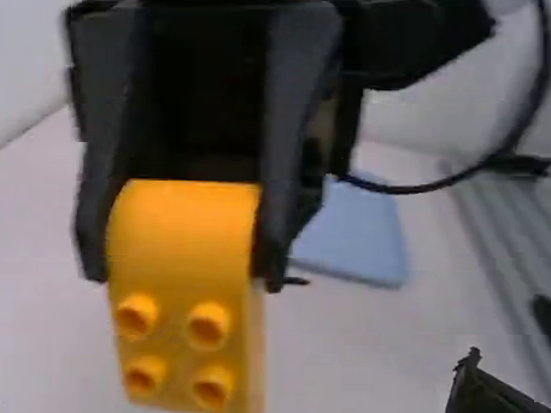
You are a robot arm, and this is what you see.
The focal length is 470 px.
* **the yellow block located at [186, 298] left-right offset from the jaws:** left by 0.7 cm
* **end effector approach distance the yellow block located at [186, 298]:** 1.1 cm
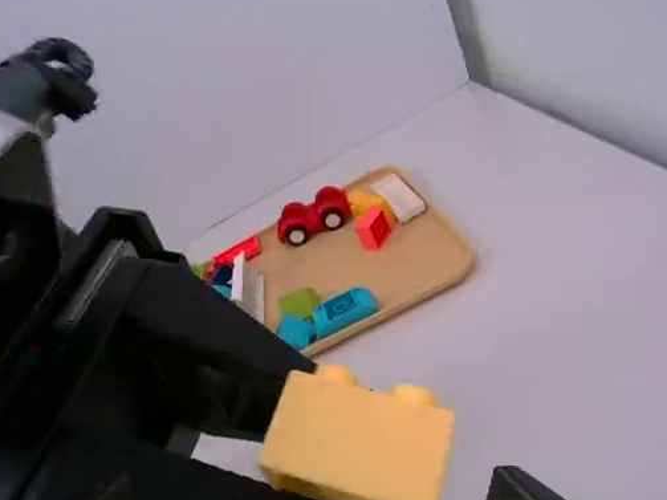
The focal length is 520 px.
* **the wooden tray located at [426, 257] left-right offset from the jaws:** right by 11.4 cm
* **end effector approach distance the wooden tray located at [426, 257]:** 41.2 cm
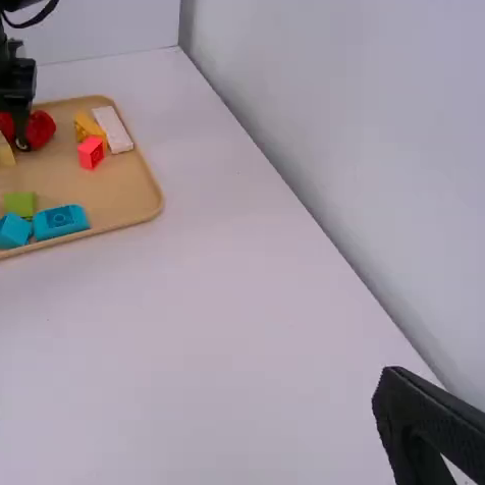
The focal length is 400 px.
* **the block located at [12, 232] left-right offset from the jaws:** left by 19.2 cm
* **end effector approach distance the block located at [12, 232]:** 33.0 cm
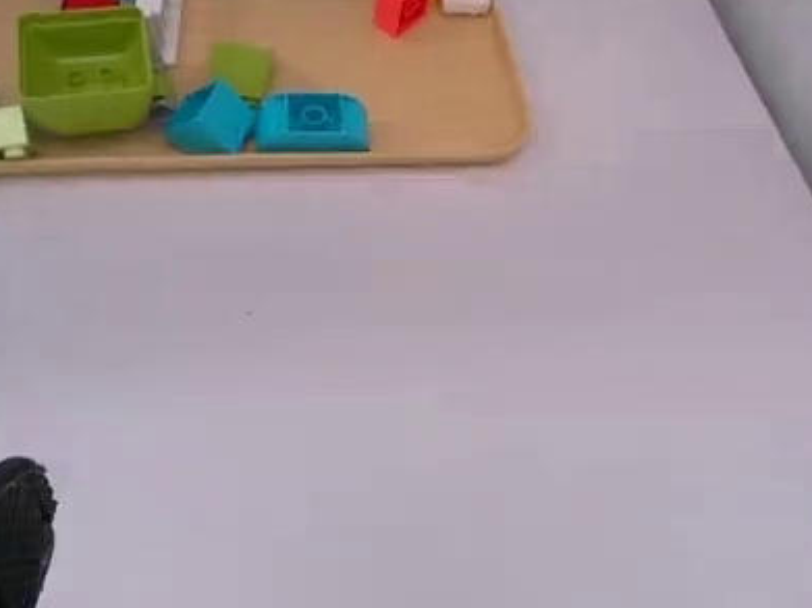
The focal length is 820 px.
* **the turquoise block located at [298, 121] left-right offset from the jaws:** left by 8.1 cm
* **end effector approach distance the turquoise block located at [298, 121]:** 35.4 cm
